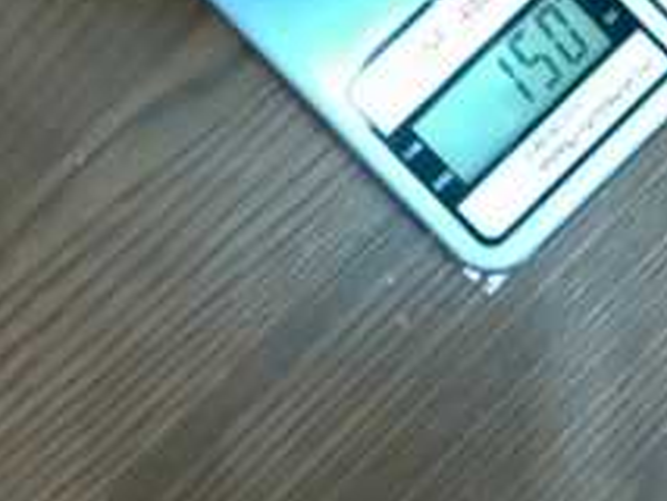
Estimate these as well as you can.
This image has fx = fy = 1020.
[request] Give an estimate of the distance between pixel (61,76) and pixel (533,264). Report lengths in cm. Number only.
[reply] 13.5
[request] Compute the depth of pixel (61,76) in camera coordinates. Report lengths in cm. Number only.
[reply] 27.8
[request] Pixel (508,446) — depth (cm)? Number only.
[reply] 26.0
